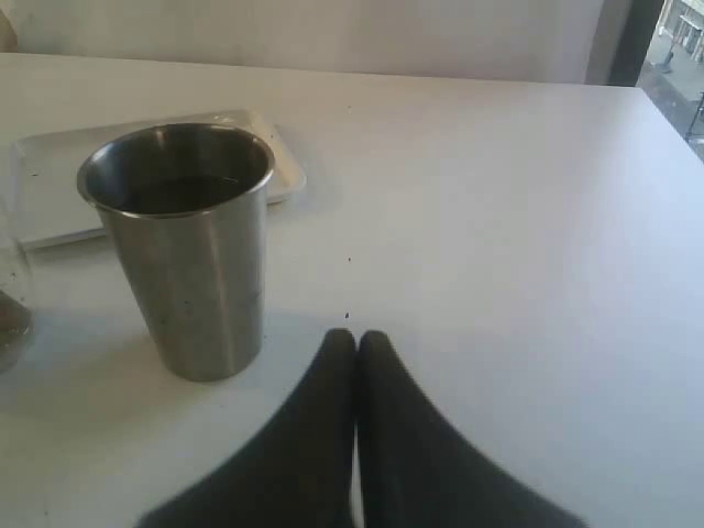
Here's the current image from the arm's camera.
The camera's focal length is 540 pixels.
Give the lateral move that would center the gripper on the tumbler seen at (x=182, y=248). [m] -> left: 0.073 m
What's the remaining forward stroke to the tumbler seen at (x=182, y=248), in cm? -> 12.0 cm
